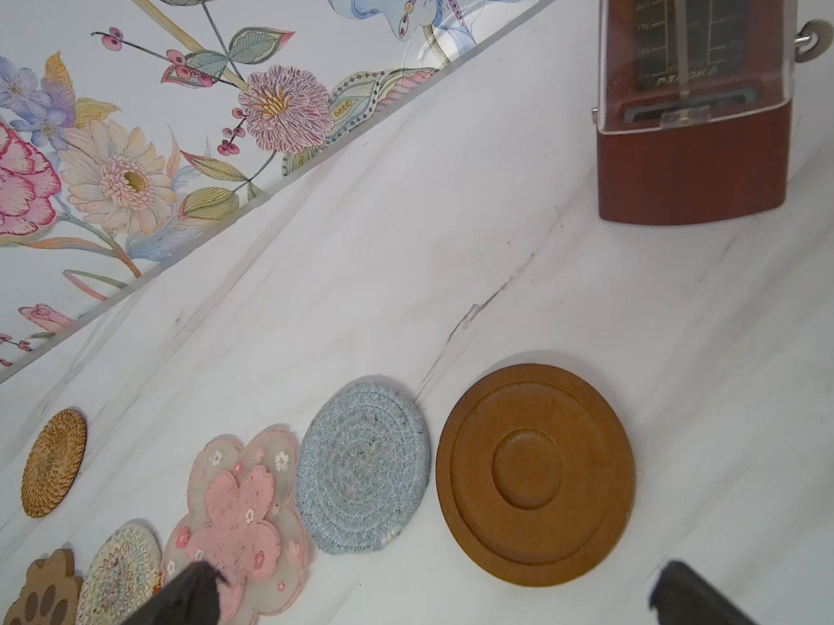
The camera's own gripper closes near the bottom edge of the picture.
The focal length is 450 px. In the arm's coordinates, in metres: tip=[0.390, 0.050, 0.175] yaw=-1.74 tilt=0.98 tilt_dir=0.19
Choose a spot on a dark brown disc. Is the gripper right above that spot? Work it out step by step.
Dark brown disc: pixel (536, 472)
Where the gripper would land: (571, 564)
Error right in the image ≈ -0.013 m
Error up in the image ≈ 0.041 m
Image right, in the arm's axes = (cos(yaw), sin(yaw)) = (cos(-1.74), sin(-1.74)) = (-0.168, -0.986)
Image up, in the arm's axes = (-sin(yaw), cos(yaw)) = (0.986, -0.168)
Move = error right × image right + error up × image up = -0.013 × (-0.168, -0.986) + 0.041 × (0.986, -0.168) = (0.043, 0.006) m
Target = tip + move = (0.390, 0.050) + (0.043, 0.006) = (0.433, 0.056) m
Distance to move = √(0.043² + 0.006²) = 0.043 m
Lined up (within 0.02 m)? 0.043 ≥ 0.02, so no
